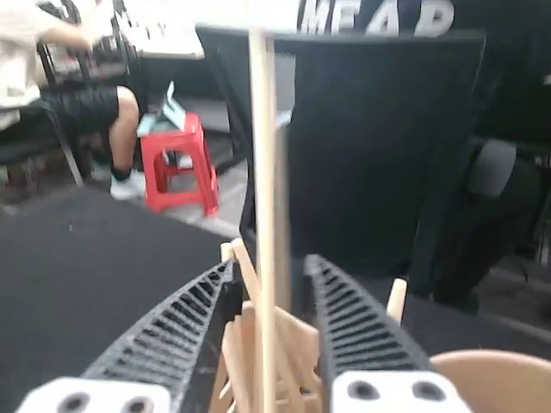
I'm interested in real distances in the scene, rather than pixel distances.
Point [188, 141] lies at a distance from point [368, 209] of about 70.4 cm.
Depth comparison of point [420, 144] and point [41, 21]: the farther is point [41, 21].
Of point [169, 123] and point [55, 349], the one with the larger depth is point [169, 123].
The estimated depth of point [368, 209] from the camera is 65.6 cm.
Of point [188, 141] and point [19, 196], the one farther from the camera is point [19, 196].
